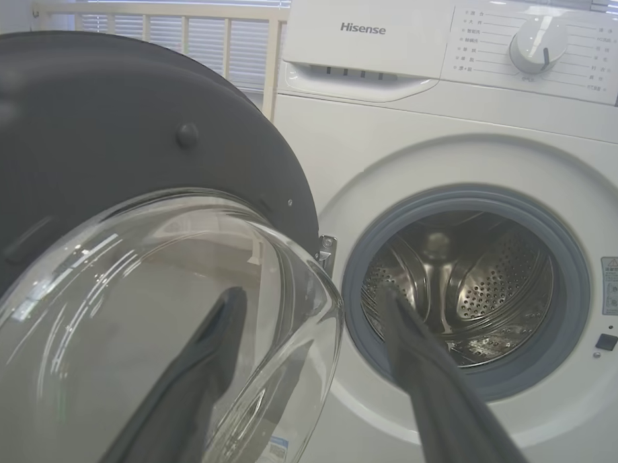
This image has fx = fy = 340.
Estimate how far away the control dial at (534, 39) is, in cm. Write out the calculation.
Real size ≈ 5.1 cm
Endpoints: (520, 27), (557, 59)
Apparent size = √((557 - 520)² + (59 - 27)²) = 49 px
Depth = focal length · real size / apparent size = 340 · 5.1 / 49 = 35.4 cm
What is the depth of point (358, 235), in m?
0.46
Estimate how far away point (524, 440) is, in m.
0.47
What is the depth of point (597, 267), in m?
0.39
